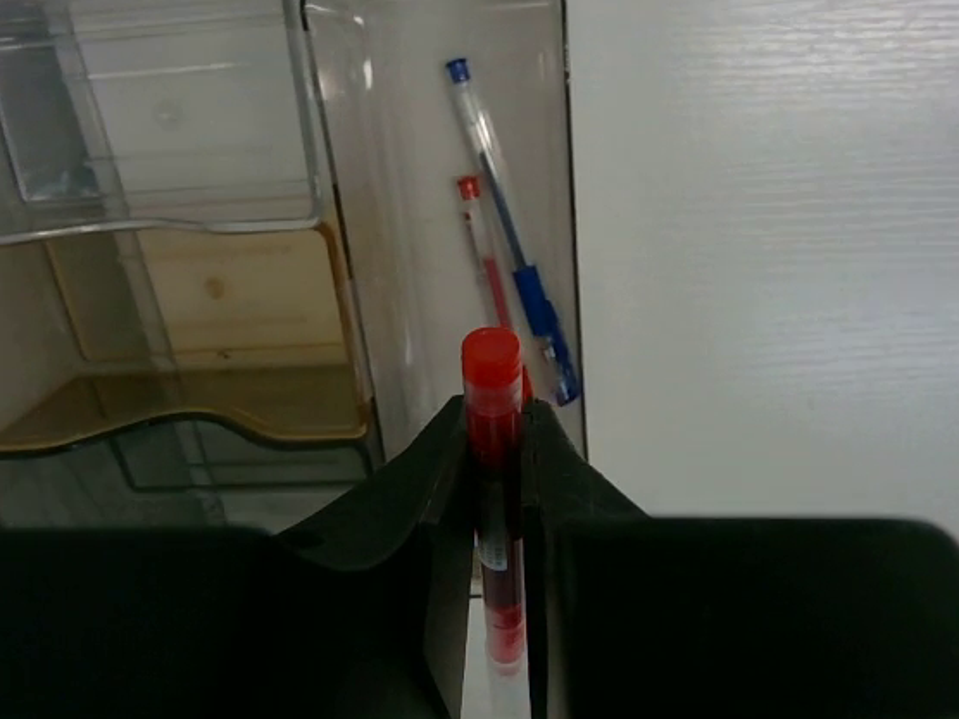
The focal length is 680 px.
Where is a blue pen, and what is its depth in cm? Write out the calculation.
Pixel: (542, 314)
Endpoints: (453, 60), (570, 401)
Size in the image = √((570 − 453)² + (401 − 60)²) = 361 px
Real size ≈ 14.7 cm
Distance from the camera = focal length × real size / size in the image = 680 × 14.7 / 361 = 27.7 cm
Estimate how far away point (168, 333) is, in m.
0.303
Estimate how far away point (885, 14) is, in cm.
23.9
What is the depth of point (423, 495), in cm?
9.0
